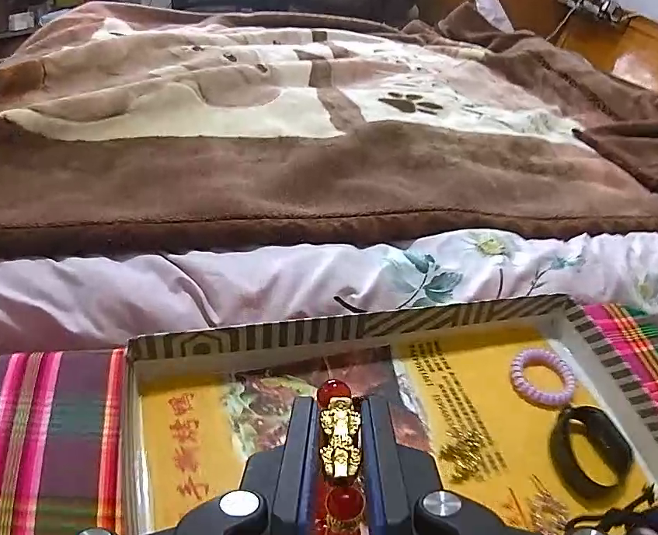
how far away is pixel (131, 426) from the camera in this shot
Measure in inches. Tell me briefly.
The z-distance from the camera to pixel (131, 426) is 9.0 inches.
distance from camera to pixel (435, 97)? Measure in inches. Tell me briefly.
The depth of pixel (435, 97) is 39.7 inches.
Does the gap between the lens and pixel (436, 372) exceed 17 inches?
No
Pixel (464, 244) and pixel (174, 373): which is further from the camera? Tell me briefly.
Of the pair pixel (464, 244) and pixel (174, 373), the one farther out is pixel (464, 244).
